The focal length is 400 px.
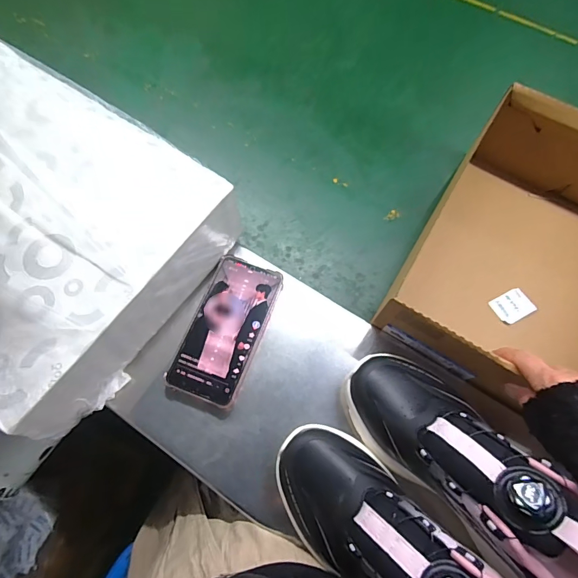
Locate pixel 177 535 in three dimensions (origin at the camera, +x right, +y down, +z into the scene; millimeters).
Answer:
(-117, 258, 414)

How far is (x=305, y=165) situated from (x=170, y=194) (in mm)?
228

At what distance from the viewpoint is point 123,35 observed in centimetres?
66.0

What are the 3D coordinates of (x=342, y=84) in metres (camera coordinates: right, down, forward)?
(0.084, -0.321, 0.619)

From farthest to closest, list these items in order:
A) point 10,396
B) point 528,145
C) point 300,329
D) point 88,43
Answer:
1. point 88,43
2. point 528,145
3. point 300,329
4. point 10,396

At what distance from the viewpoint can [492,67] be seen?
631 mm

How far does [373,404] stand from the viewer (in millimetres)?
372

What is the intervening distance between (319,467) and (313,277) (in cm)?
23.3

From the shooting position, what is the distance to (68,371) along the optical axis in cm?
34.5

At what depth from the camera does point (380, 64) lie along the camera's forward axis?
63.4 cm

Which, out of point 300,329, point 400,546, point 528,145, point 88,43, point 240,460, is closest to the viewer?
point 400,546

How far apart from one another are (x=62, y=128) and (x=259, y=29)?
1.292ft

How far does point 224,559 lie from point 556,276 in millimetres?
499

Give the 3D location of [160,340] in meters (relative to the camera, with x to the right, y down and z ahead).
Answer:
(-0.146, 0.058, 0.448)

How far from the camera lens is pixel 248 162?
0.57m

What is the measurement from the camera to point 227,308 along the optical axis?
44.7cm

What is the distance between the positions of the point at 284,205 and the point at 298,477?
13.46 inches

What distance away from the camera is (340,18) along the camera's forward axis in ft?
2.22

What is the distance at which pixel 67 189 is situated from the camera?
1.319 ft

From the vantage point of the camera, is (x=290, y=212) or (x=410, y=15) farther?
(x=410, y=15)

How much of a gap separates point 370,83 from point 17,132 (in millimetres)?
486

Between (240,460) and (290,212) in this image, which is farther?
(290,212)

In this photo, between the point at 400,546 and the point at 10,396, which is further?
the point at 10,396
